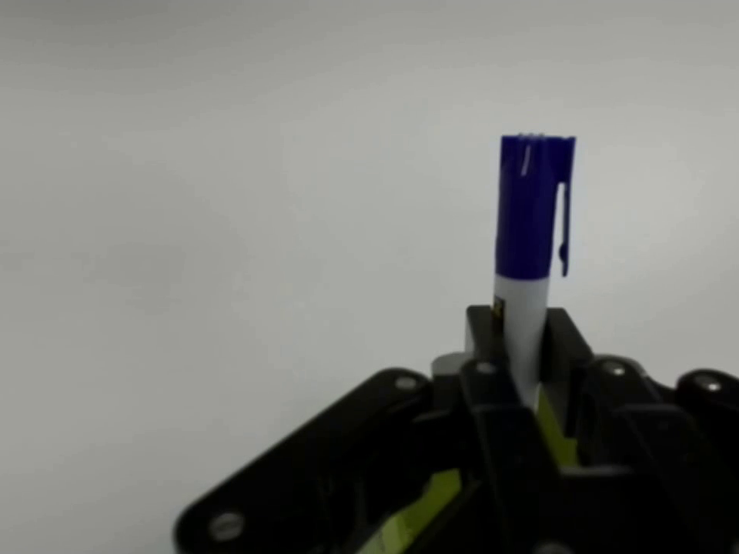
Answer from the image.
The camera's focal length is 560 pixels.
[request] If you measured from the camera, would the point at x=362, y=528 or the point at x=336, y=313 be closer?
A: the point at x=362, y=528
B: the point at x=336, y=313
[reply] A
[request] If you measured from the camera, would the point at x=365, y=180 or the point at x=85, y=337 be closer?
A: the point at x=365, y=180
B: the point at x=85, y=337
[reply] B
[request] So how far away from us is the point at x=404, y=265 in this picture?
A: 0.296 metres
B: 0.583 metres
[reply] A
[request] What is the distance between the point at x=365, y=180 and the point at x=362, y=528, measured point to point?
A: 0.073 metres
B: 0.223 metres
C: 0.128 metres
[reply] B
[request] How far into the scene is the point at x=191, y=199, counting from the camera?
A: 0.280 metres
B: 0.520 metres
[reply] A
